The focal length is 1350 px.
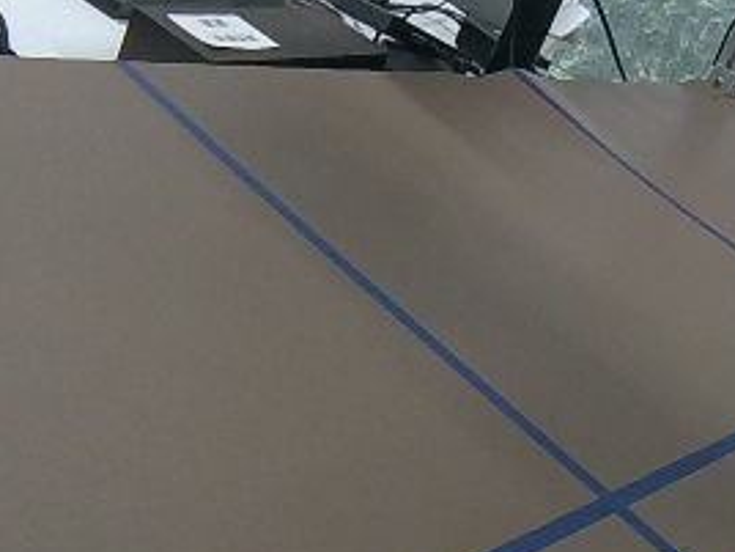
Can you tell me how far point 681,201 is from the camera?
95.9 centimetres

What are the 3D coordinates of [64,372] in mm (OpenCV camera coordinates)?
(-116, 38, 552)

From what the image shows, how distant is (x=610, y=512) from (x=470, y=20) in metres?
0.80

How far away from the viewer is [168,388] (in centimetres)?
56.6

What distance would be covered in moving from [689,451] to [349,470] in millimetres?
199

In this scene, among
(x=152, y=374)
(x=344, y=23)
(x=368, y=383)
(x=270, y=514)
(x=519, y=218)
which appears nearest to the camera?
(x=270, y=514)

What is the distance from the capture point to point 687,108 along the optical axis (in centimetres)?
115.6

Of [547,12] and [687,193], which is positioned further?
[547,12]

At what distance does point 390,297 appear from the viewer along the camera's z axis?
69.1cm

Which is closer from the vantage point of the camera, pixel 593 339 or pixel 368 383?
pixel 368 383

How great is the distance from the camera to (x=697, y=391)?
0.72 m

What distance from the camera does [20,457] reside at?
50.2 cm

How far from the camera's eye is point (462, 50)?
125.9 centimetres

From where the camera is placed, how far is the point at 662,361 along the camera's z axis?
0.73 metres

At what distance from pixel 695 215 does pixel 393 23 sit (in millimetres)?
402

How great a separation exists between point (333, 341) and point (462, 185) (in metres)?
0.24

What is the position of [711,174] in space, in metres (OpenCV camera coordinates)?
(0.271, -0.082, 1.035)

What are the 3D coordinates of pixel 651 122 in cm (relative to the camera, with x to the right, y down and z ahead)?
(23.2, -12.8, 108.6)

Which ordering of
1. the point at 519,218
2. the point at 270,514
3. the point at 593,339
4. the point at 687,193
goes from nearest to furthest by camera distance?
the point at 270,514 < the point at 593,339 < the point at 519,218 < the point at 687,193

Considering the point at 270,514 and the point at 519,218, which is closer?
the point at 270,514

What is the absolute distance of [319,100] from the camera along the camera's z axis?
34.84 inches

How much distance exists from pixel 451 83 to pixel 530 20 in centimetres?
25.7

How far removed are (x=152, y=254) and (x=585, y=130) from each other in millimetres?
463
